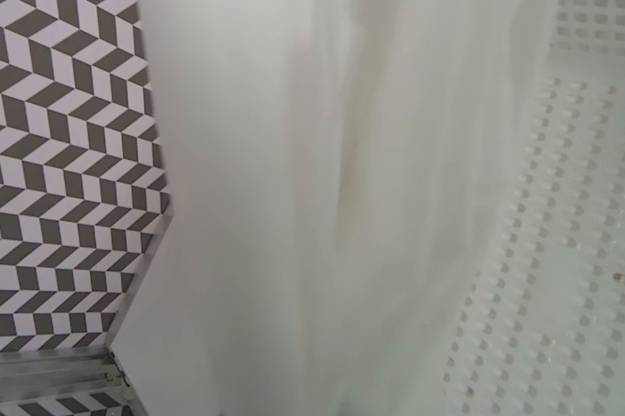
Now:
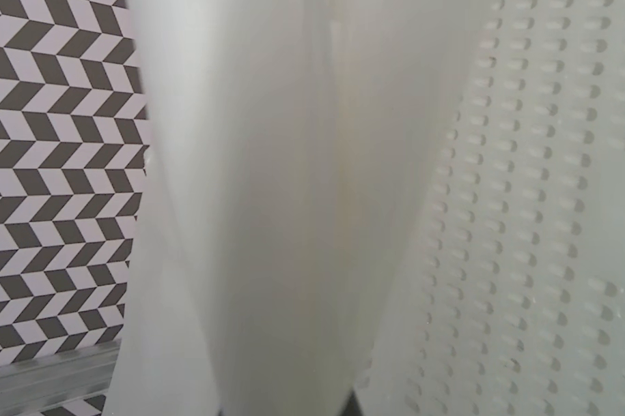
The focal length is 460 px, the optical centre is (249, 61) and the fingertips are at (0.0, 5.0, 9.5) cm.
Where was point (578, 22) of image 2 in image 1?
[546, 152]
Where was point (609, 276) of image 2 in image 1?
[546, 331]
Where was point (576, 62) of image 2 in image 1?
[541, 179]
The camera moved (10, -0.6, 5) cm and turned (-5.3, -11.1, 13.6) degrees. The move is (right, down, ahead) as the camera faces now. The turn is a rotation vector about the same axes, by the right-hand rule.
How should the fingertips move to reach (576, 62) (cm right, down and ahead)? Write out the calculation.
In image 1: (541, 179)
Lens distortion: small
Without the rotation = (541, 179) rotated by (5.3, 11.1, -13.6) degrees = (698, 57)
Disparity in x = 698 - 576 = 122 px
Pixels from centre = 698 - 249 = 449 px
Depth = (focal length * move right - pixels from centre * move ahead) / disparity = (460 * 10 - 449 * 5) / 122 = (4600 - 2245) / 122 = 2355 / 122 = 19.3 cm
Right of the camera = (x - centre x) * depth / focal length = (576 - 249) * 19.3 / 460 = 13.7 cm
Down from the camera = (y - centre y) * depth / focal length = (62 - 61) * 19.3 / 460 = 0.0 cm
Offset = (right, down, depth) - fingertips = (13.7, 0.0, 19.3) - (0.0, 5.0, 9.5) = (13.7, -5.0, 9.8) cm
If I closed now, would that point be between the fingertips? no
